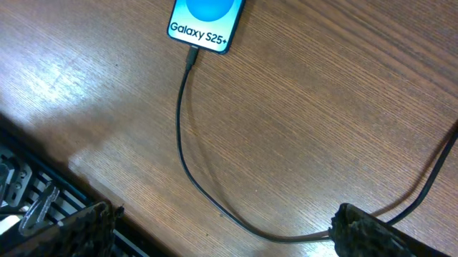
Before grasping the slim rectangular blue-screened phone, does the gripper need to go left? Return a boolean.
True
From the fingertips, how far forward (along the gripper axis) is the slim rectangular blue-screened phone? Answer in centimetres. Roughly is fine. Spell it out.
Twenty centimetres
